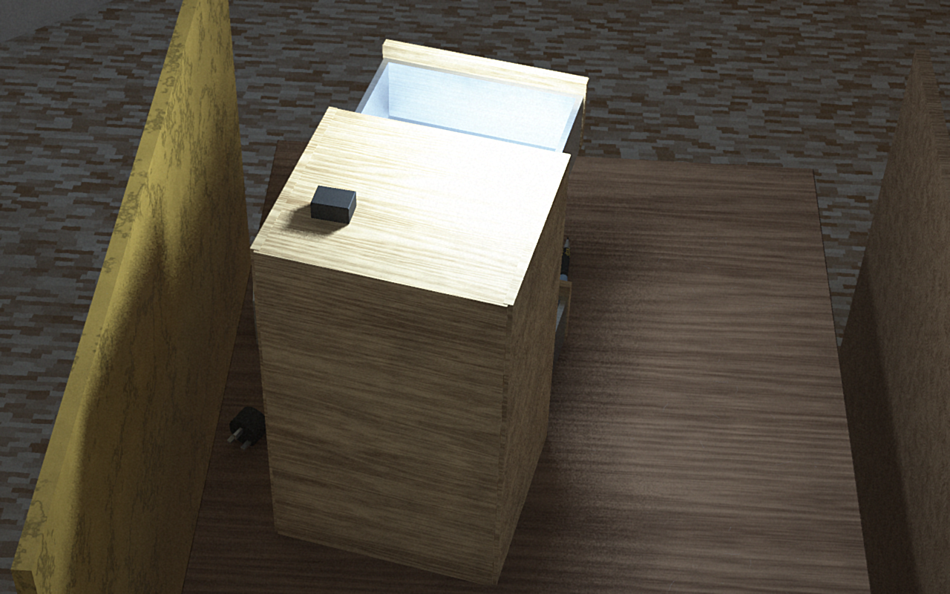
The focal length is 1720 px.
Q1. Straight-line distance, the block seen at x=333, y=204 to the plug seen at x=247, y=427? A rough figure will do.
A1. 0.5m.

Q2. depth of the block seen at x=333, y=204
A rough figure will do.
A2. 1.8m.

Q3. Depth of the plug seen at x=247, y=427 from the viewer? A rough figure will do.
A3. 2.2m.

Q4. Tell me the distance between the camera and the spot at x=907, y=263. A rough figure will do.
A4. 2.5m.

